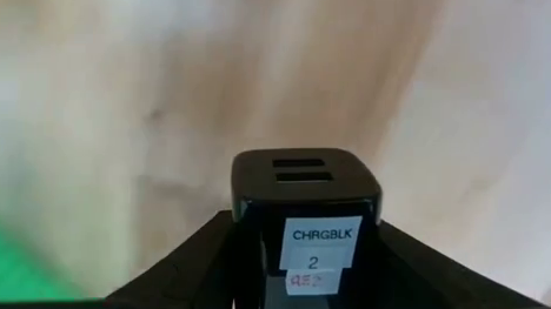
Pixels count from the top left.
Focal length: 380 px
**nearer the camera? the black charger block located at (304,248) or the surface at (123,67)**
black charger block located at (304,248)

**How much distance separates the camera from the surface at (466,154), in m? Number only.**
0.133

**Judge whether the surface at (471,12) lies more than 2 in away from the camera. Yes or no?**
Yes

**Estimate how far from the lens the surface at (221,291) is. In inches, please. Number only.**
2.9

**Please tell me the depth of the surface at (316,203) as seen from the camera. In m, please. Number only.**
0.073

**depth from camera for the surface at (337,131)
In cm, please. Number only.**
13.0

